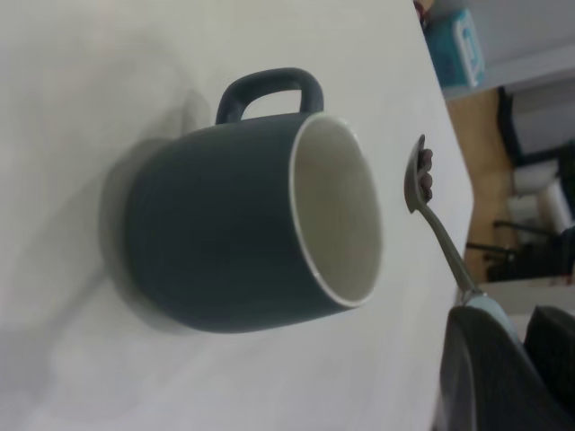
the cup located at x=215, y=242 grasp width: 11.1 cm
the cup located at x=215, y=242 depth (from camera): 20.2 cm
